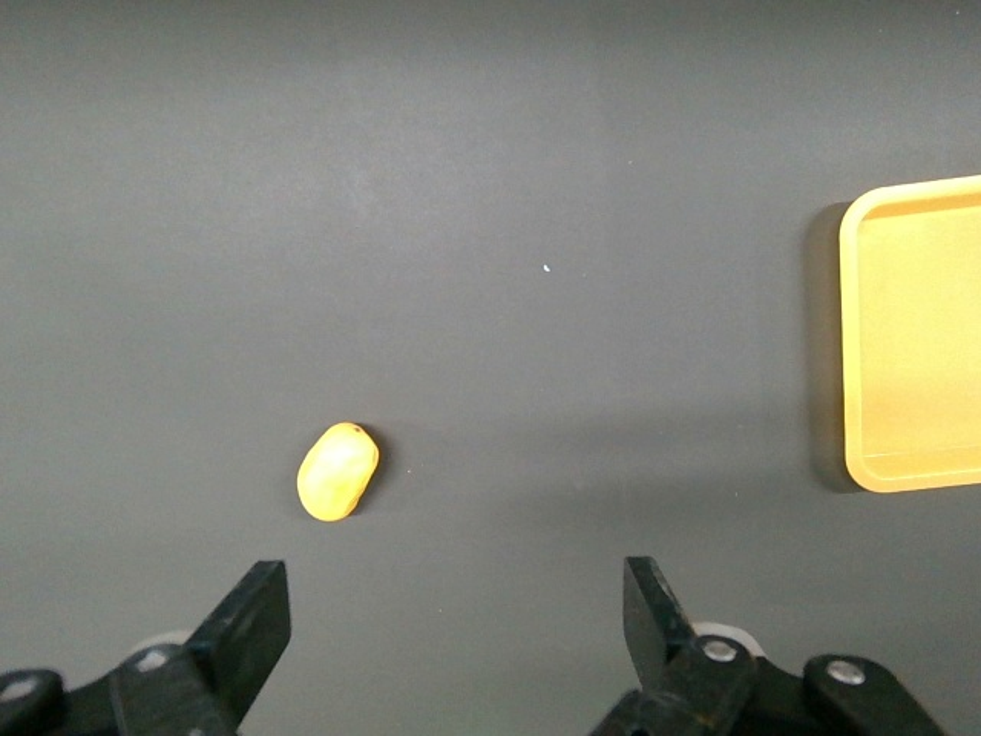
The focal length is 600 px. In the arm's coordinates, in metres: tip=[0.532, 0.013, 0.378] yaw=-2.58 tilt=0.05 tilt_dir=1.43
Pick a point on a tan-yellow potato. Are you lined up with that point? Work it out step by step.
Tan-yellow potato: at (339, 466)
Spot straight below the gripper: (499, 388)
Offset right in the image: about -0.136 m
Offset up in the image: about -0.058 m
Image right, in the arm's axes = (cos(yaw), sin(yaw)) = (cos(-2.58), sin(-2.58)) = (-0.846, -0.533)
Image up, in the arm's axes = (-sin(yaw), cos(yaw)) = (0.533, -0.846)
Move = offset right * image right + offset up * image up = -0.136 * (-0.846, -0.533) + (-0.058) * (0.533, -0.846) = (0.084, 0.122) m
Target = tip + move = (0.532, 0.013) + (0.084, 0.122) = (0.616, 0.135) m
Length of the move = sqrt(0.084^2 + 0.122^2) = 0.148 m
Lined up (within 0.02 m)? 0.148 >= 0.02, so no
